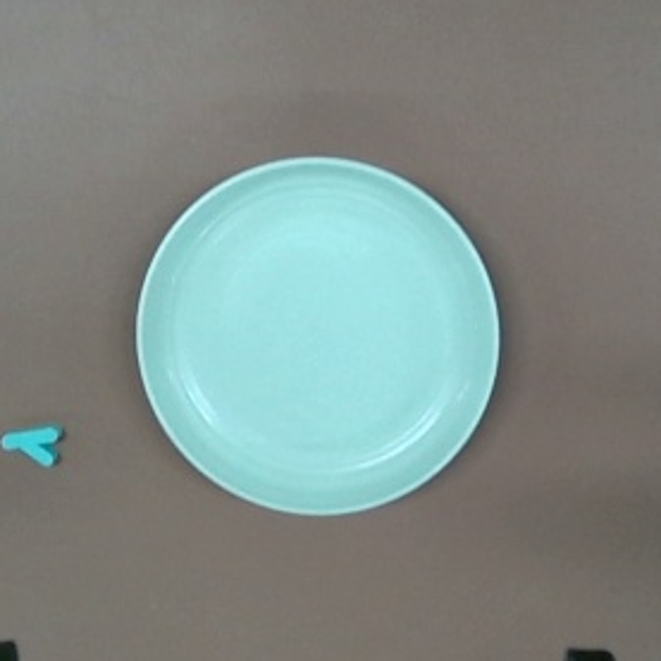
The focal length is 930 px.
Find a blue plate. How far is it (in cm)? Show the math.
Location: (316, 306)
Endpoints: (137, 336), (497, 336)
Size in the image = 497 − 137 = 360 px
True size ≈ 19.7 cm
Distance = focal length × true size ÷ size in the image = 930 × 19.7 ÷ 360 = 50.9 cm
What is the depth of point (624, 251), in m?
0.52
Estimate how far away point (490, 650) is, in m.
0.56
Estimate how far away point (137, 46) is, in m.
0.51
